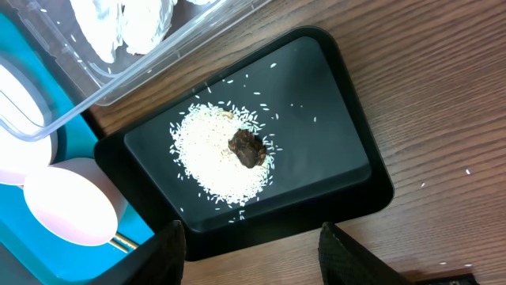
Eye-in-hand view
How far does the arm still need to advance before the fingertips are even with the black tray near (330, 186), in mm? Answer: 171 mm
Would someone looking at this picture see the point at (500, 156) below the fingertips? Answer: no
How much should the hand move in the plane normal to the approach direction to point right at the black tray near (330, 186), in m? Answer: right: 0.089 m / down: 0.095 m
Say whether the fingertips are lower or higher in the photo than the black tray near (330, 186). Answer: lower
